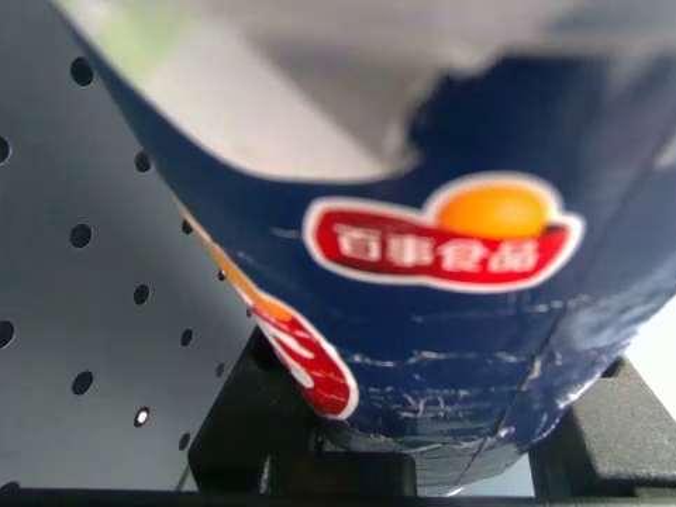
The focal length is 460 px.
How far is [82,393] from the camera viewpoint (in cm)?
11.2

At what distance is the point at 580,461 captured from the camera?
64 mm

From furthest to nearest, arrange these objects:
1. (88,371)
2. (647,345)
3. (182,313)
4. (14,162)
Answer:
1. (647,345)
2. (182,313)
3. (88,371)
4. (14,162)

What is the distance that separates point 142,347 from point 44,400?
27mm

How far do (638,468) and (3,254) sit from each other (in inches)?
4.48

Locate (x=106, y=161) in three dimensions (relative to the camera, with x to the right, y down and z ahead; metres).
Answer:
(-0.052, -0.021, 0.109)

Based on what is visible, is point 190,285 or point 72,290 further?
point 190,285

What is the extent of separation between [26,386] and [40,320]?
1.4cm

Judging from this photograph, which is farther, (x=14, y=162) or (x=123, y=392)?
(x=123, y=392)

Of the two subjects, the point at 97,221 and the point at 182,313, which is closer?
the point at 97,221

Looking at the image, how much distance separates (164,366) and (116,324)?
24 mm

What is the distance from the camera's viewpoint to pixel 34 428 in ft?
0.335

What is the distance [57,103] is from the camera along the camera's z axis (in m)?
0.097

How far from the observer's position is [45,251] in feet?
0.324

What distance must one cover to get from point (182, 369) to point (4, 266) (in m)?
0.064

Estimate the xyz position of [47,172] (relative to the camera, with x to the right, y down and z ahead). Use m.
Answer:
(-0.058, -0.016, 0.097)

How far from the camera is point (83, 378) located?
0.366ft

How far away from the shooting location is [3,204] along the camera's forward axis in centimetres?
9.0

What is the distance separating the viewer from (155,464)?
5.47 inches

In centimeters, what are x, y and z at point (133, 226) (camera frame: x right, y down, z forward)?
(-5.0, -0.7, 11.9)

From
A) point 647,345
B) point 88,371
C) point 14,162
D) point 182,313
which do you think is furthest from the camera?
point 647,345

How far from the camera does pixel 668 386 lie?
19.3 centimetres
